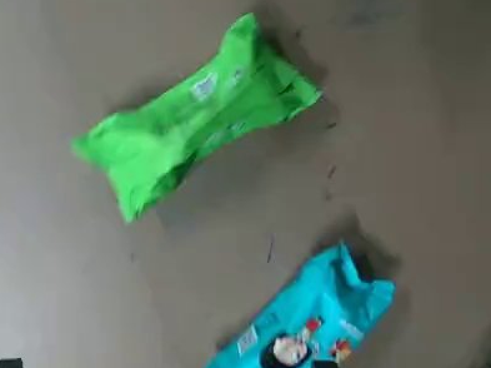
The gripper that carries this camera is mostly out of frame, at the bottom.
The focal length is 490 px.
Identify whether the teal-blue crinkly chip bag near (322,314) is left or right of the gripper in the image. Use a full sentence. Measured against the claw, the teal-blue crinkly chip bag near (322,314) lies right.
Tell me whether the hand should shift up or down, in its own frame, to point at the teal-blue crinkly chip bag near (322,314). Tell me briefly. It's down in the gripper's frame.
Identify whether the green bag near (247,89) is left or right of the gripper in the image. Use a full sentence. Measured against the claw, the green bag near (247,89) lies right.
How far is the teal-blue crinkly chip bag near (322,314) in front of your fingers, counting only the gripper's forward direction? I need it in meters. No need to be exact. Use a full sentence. Along the gripper's pointing direction, the teal-blue crinkly chip bag near (322,314) lies ahead of the fingertips by 0.12 m.
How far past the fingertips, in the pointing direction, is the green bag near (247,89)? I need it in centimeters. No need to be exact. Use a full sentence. The approach-axis offset between the TCP and the green bag near (247,89) is 10 cm.
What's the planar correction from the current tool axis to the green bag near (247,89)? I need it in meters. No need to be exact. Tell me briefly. Go 0.03 m right and 0.10 m up.
